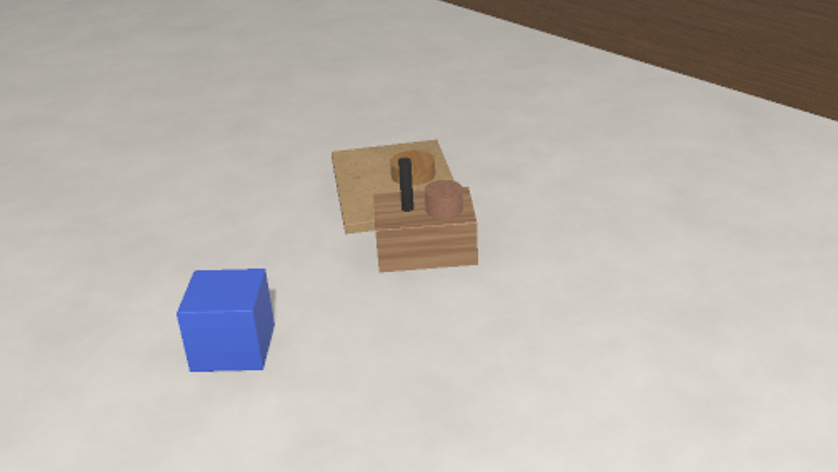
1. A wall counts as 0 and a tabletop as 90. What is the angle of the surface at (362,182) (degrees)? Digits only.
89
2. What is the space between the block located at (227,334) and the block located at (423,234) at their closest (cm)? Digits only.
9
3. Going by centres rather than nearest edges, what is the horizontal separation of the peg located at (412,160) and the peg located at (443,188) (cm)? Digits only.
11
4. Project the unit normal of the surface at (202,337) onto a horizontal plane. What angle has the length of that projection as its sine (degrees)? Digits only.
90
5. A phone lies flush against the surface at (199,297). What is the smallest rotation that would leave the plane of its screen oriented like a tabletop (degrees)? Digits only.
0
